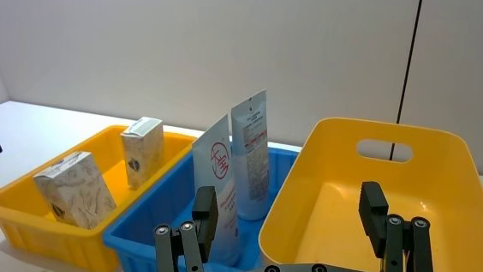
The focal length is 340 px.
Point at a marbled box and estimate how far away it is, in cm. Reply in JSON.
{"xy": [74, 190], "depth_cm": 39.3}
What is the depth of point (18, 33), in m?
0.75
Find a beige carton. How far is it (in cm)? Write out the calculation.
Location: (141, 149)
Edge pixels: (123, 154), (163, 151)
Size in the image = √((163 − 123)² + (154 − 151)²) = 40 px
Real size ≈ 6.1 cm
Depth = focal length × real size / size in the image = 340 × 6.1 / 40 = 51.9 cm
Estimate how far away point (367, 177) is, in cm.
52.6
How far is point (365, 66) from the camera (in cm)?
57.9
